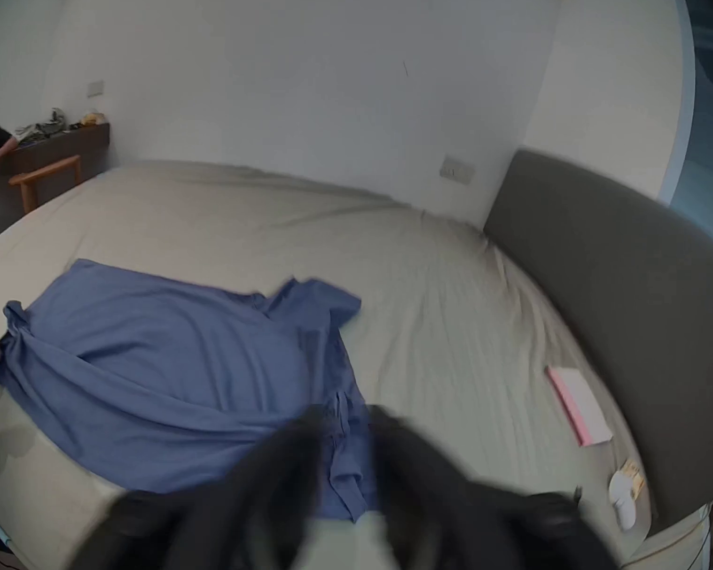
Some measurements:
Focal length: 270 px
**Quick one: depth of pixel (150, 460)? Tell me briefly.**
Its depth is about 0.193m.

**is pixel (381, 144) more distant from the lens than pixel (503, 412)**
yes

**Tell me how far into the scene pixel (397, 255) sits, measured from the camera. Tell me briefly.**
Roughly 0.753m.

